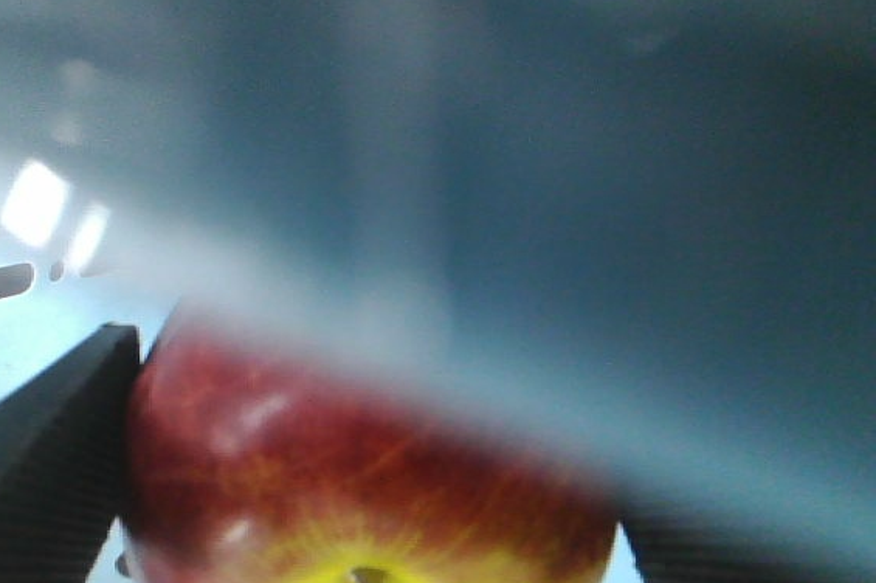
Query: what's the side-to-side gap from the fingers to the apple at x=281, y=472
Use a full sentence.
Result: To be in line with the apple at x=281, y=472, the fingertips should slide 0.5 in to the left.
